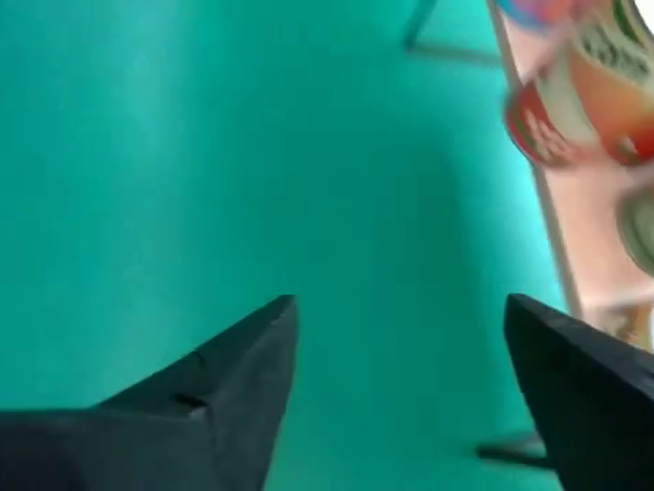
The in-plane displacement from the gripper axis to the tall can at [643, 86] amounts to 5 inches to the right and 2 inches up.
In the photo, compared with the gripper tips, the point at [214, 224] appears higher.
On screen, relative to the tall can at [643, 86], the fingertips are lower.
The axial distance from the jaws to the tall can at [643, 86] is 5 inches.
